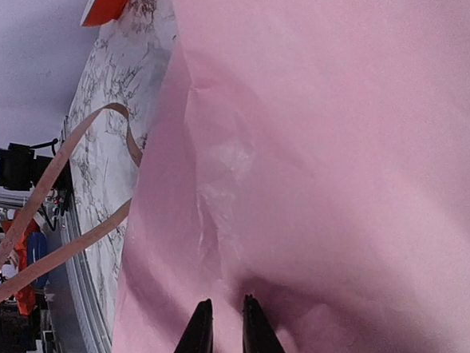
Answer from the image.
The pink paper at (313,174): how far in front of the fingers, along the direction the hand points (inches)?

0.7

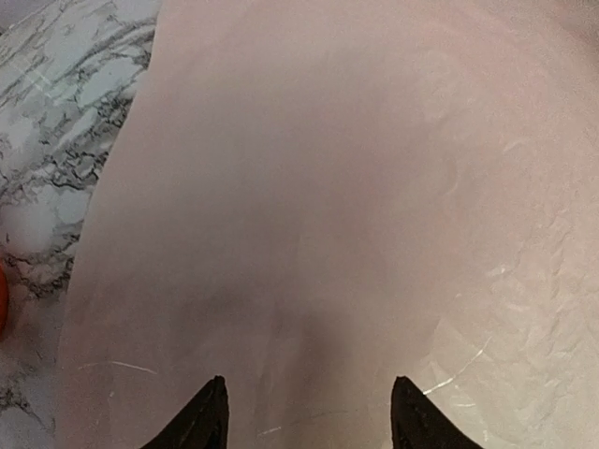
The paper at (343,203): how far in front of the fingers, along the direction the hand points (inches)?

3.2

